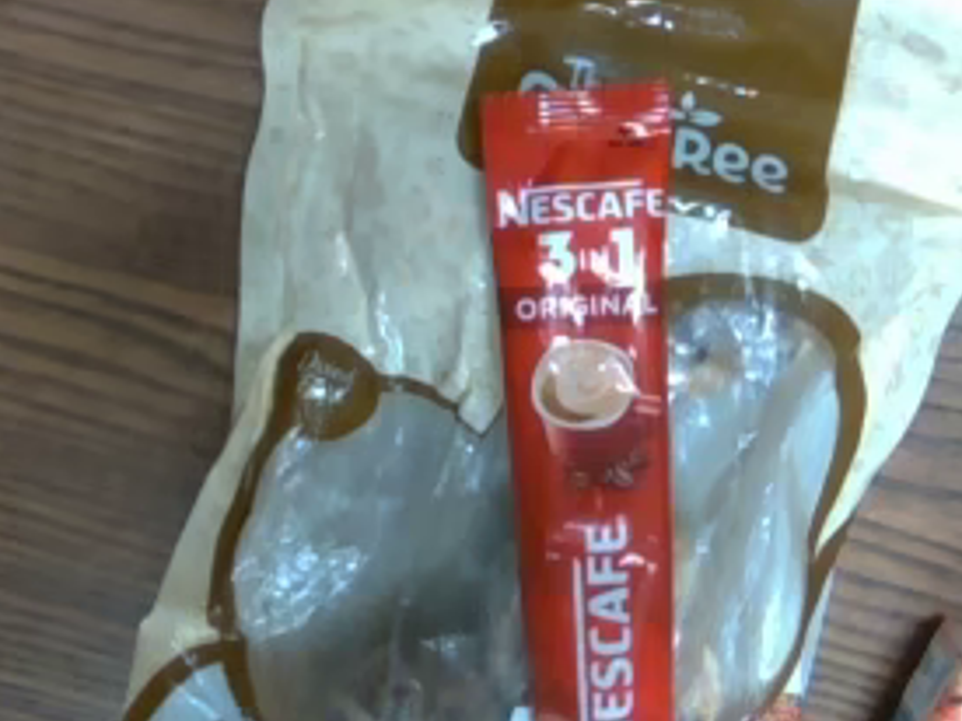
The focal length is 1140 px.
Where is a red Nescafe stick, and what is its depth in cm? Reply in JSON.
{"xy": [571, 141], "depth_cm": 20.1}
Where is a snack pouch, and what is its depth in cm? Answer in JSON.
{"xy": [865, 61], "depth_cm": 21.7}
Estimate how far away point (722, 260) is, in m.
0.209
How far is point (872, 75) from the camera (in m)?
0.217
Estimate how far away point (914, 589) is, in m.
0.246
